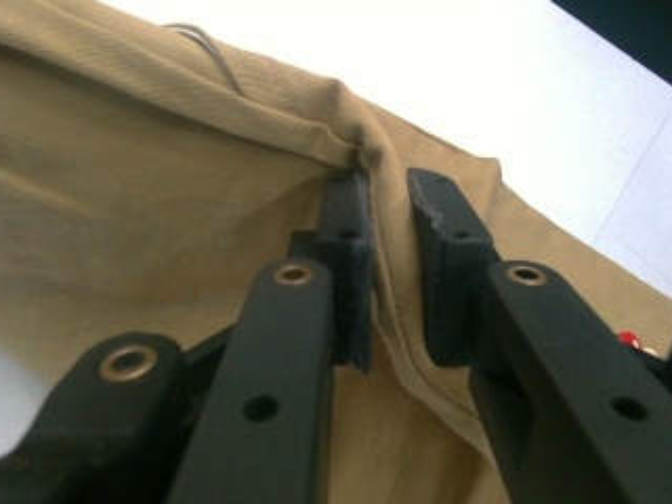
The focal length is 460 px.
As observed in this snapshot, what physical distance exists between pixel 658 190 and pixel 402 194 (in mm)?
287

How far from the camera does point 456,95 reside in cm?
29.8

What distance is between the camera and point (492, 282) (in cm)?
7.8

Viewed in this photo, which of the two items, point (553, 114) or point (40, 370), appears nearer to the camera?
point (40, 370)

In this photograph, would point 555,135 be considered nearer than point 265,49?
No

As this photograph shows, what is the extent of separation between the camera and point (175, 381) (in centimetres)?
6.4

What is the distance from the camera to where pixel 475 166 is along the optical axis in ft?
0.832

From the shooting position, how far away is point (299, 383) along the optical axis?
58 mm

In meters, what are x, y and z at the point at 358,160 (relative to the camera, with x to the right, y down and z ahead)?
(0.006, -0.026, 0.129)

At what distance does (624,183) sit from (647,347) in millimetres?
125

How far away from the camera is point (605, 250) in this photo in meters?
0.258

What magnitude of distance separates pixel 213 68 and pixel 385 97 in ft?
0.550

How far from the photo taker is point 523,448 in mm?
68

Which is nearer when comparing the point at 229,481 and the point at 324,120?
the point at 229,481

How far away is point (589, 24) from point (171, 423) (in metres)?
0.498

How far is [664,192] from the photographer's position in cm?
30.6

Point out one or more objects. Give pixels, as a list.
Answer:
- tan cloth (118, 158)

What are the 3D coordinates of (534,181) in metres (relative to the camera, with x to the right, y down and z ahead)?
(0.121, -0.043, 0.273)
